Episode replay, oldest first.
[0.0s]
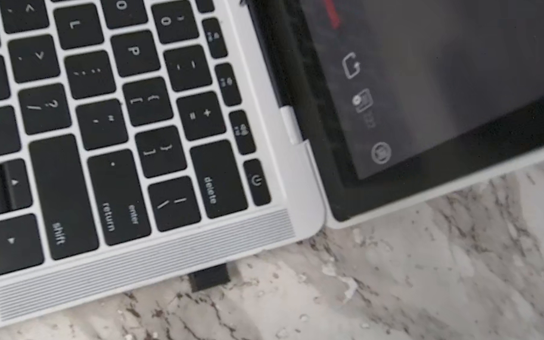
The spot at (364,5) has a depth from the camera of 0.141 m.
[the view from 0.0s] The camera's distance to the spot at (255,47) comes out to 0.169 m.
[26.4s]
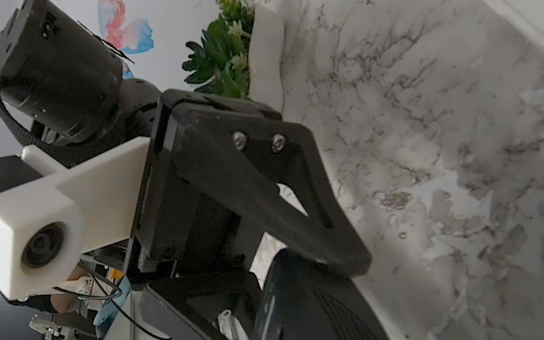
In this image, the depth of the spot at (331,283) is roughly 0.125 m.
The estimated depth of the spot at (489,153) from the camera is 0.195 m.
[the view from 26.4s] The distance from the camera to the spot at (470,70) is 0.220 m.
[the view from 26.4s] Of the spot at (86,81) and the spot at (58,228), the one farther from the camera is the spot at (86,81).
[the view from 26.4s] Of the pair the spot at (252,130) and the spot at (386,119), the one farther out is the spot at (386,119).
